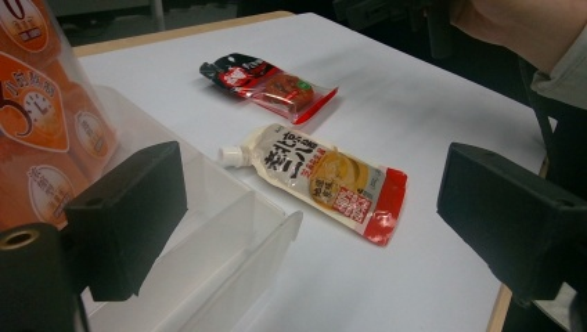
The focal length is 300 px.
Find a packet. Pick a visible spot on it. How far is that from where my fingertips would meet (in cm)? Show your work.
Where the fingertips would meet: pixel (320, 183), depth ~ 11.2 cm
Packet: pixel (355, 190), depth ~ 26.7 cm
Ahead = object depth - fingertip depth = 26.7 - 11.2 = 15.5 cm
Right of the fingertips ~ 4.5 cm
Down from the fingertips ~ 1.5 cm
Straight-line distance = sqrt(ahead**2 + right**2 + down**2) = sqrt(15.5**2 + 4.5**2 + 1.5**2) = 16.2 cm
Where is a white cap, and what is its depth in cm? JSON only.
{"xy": [233, 155], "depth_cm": 26.3}
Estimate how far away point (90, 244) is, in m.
0.063
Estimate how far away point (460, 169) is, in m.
0.087
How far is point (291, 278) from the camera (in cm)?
21.1
